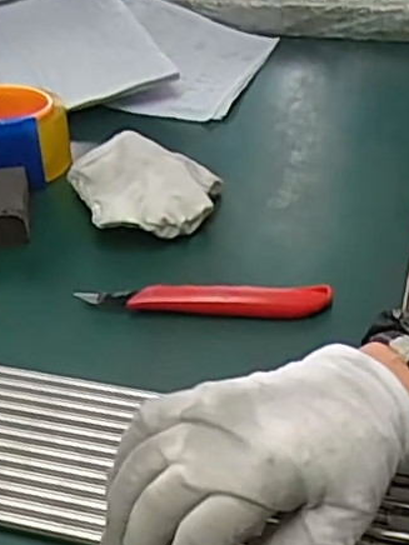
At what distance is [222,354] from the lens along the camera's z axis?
1.451 feet

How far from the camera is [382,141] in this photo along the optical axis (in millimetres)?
616

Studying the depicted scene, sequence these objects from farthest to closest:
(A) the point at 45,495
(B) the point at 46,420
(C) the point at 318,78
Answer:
(C) the point at 318,78
(B) the point at 46,420
(A) the point at 45,495

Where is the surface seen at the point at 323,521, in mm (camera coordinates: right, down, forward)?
(47, 99, 283)

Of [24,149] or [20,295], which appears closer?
[20,295]

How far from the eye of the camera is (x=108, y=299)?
45.4 cm

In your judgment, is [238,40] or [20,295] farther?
[238,40]

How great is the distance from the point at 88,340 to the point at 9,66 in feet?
1.25

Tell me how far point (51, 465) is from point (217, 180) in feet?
0.89

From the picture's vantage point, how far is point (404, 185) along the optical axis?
22.31 inches

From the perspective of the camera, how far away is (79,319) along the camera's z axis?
0.45m

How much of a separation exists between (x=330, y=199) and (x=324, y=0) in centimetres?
33.4

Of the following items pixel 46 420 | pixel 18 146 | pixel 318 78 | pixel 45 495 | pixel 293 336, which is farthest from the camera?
pixel 318 78

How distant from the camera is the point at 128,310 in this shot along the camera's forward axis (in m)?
0.45

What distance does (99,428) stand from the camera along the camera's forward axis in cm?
37.0

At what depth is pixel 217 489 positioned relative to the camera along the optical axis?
27.2 centimetres

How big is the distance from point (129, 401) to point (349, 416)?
13.3cm

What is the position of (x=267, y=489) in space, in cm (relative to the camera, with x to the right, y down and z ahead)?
(2.4, 8.2, 27.1)

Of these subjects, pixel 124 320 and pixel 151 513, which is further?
pixel 124 320

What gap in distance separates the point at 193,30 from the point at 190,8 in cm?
4.3

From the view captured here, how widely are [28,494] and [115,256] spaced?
193 millimetres

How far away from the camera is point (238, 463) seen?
27.7cm

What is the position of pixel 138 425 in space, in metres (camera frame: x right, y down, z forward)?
(-0.029, 0.067, 0.316)
